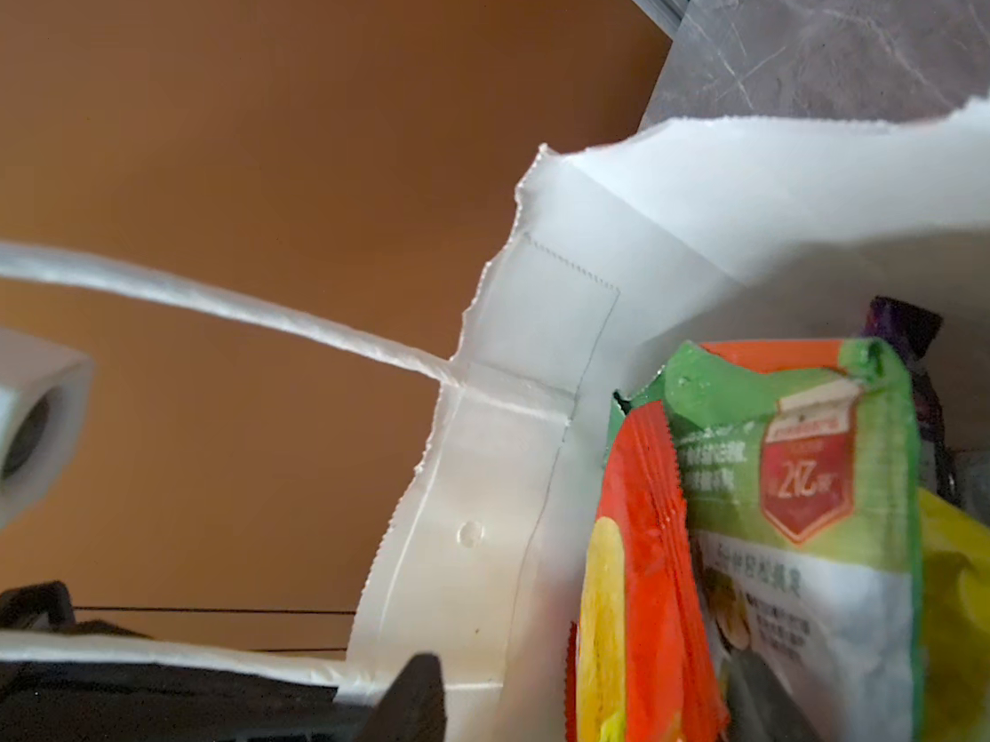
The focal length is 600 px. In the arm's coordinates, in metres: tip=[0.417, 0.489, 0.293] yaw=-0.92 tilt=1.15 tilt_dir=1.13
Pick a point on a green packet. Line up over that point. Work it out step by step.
Green packet: at (789, 418)
Spot straight below the gripper: (673, 680)
Error right in the image ~ 0.029 m
Error up in the image ~ 0.040 m
Image right, in the arm's axes = (cos(yaw), sin(yaw)) = (cos(-0.92), sin(-0.92)) = (0.606, -0.796)
Image up, in the arm's axes = (-sin(yaw), cos(yaw)) = (0.796, 0.606)
Move = error right * image right + error up * image up = 0.029 * (0.606, -0.796) + 0.040 * (0.796, 0.606) = (0.049, 0.001) m
Target = tip + move = (0.417, 0.489) + (0.049, 0.001) = (0.466, 0.490) m
Length of the move = sqrt(0.049**2 + 0.001**2) = 0.049 m
Lined up already (within 0.02 m)? 0.049 >= 0.02, so no
